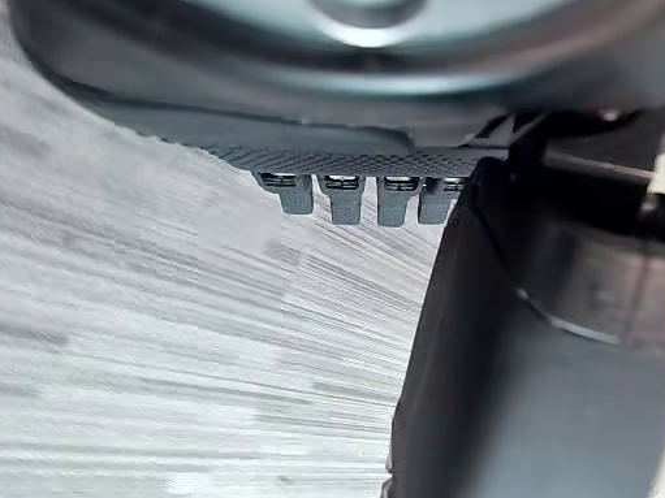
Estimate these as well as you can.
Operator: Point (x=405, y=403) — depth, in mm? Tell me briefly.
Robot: Roughly 69 millimetres from the viewpoint.
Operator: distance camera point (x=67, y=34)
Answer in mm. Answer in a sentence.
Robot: The camera is 52 millimetres from point (x=67, y=34).
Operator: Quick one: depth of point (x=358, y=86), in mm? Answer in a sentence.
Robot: That's 52 millimetres.
